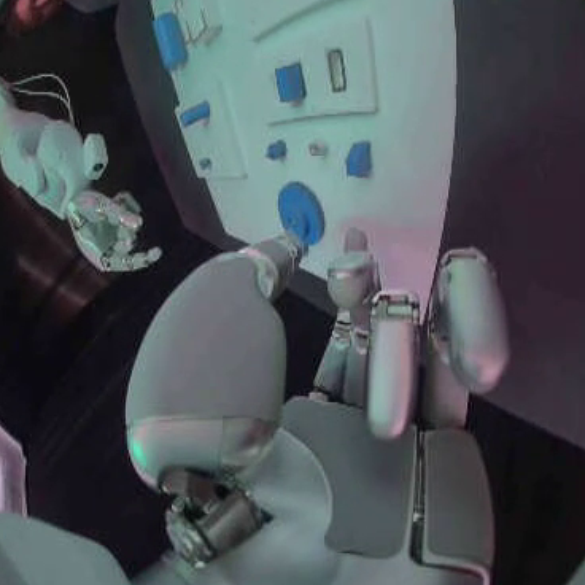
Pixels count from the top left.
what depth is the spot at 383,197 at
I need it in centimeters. 15.7
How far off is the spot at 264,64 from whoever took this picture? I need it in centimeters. 14.5
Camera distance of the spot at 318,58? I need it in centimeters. 11.5
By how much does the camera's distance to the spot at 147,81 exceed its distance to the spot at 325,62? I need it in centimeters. 18.0
